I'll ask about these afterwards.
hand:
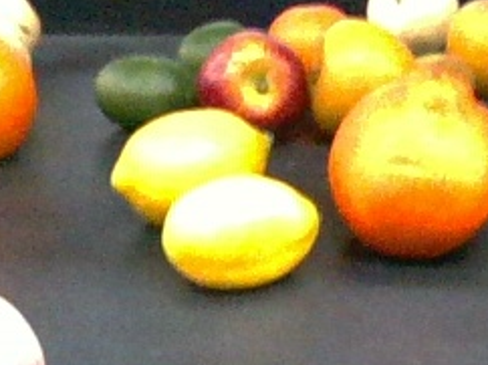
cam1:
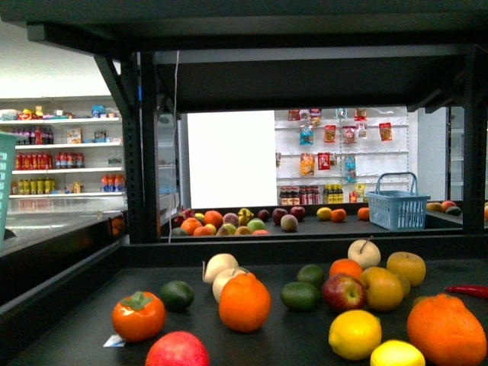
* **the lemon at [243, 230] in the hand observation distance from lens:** 40 cm.
